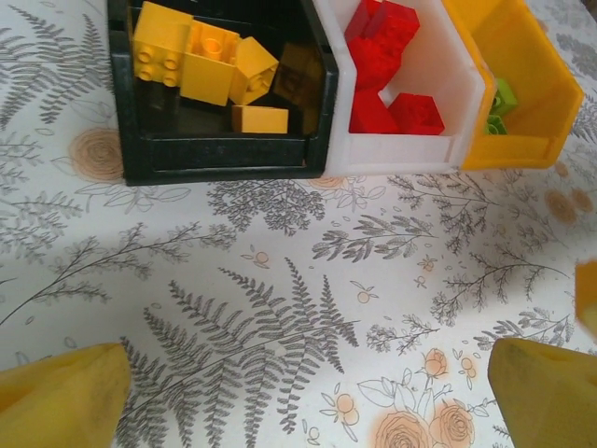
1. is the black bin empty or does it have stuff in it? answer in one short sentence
the black bin has some yellow blocks in it.
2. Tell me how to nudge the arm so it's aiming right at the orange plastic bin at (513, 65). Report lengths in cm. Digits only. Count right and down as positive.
(+20.5, -5.8)
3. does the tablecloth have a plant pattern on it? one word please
yes
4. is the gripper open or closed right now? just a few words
it's open
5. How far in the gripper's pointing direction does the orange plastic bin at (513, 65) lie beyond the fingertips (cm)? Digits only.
31.7
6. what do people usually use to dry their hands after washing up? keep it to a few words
a towel
